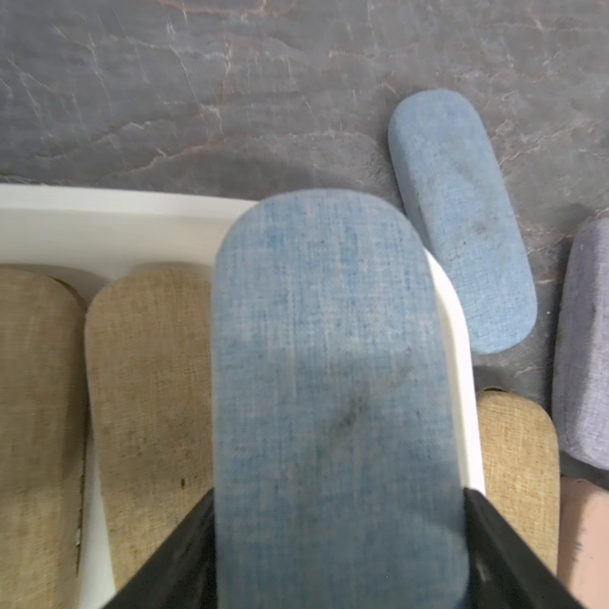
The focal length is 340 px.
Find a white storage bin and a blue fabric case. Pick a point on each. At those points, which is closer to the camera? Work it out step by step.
White storage bin: at (83, 235), depth ≈ 13.2 cm
Blue fabric case: at (445, 163), depth ≈ 20.4 cm
Comparison: 13.2 < 20.4
Closer: white storage bin
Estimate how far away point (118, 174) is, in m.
0.19
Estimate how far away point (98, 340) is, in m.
0.14
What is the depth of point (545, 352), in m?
0.25
